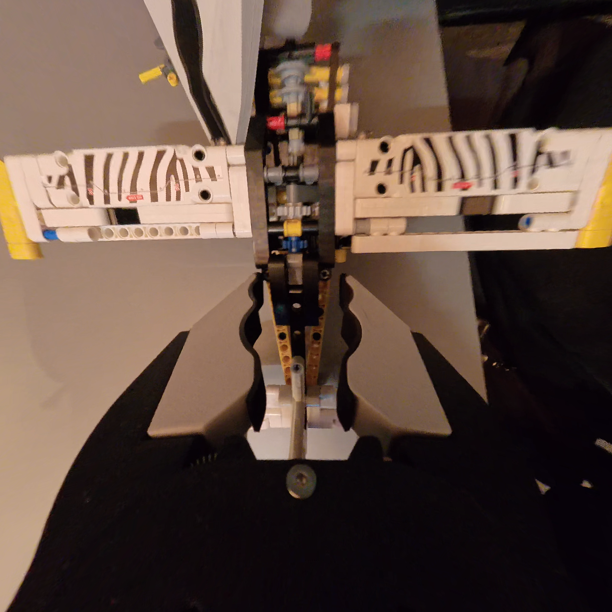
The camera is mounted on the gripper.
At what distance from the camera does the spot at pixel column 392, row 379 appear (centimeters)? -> Around 7.6 centimeters.
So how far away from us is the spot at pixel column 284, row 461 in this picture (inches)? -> 2.1 inches or so.
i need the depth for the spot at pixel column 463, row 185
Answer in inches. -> I'd say 4.4 inches.
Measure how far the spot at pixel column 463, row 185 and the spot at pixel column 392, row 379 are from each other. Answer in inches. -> They're about 3.7 inches apart.
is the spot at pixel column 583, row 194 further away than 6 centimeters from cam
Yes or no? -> yes
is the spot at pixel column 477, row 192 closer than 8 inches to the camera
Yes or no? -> yes
